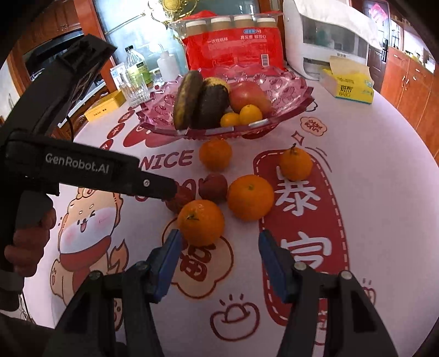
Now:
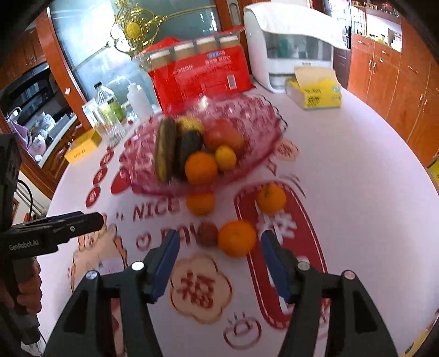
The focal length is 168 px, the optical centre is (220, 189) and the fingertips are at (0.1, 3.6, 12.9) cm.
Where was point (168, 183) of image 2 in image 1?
[184, 129]
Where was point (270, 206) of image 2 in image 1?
[294, 169]
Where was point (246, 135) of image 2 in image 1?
[274, 102]
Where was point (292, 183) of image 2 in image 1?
[318, 156]
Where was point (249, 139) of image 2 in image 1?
[277, 106]
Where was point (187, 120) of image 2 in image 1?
[215, 79]
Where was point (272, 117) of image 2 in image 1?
[302, 86]
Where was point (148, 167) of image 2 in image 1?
[167, 118]
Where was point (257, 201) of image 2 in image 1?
[279, 165]
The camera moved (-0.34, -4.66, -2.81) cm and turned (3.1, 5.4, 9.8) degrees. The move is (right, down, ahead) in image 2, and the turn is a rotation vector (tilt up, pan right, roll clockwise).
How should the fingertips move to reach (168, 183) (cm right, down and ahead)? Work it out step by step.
In image 1: (184, 129)
Lens distortion: small
Corrected for the turn = (184, 129) rotated by (-3.1, -5.4, -9.8) degrees = (159, 146)
Disparity in y = 146 - 183 = -37 px
Pixels from centre = 146 - 189 = -43 px
Depth = (focal length · move down - pixels from centre · move ahead) / disparity = (168 · (-4.66) - (-43) · (-2.81)) / (-37) = (-782.88 - 120.83) / (-37) = -903.71 / (-37) = 24.4 cm
Right of the camera ≈ -7.8 cm
Down from the camera ≈ -0.9 cm
From the fingertips = (right, down, depth) - fingertips = (-7.8, -0.9, 24.4) - (0.1, 3.6, 12.9) = (-7.9, -4.5, 11.5) cm
Would the fingertips close on that exact spot? no
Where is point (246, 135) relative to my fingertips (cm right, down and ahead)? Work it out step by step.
In image 1: (274, 102)
Lens distortion: too large to triangulate
Depth ≈ 29.4 cm
Right of the camera ≈ 4.8 cm
Down from the camera ≈ -9.9 cm
From the fingertips = (right, down, depth) - fingertips = (4.8, -9.9, 29.4) - (0.1, 3.6, 12.9) = (4.7, -13.5, 16.5) cm
Would the fingertips close on that exact spot? no
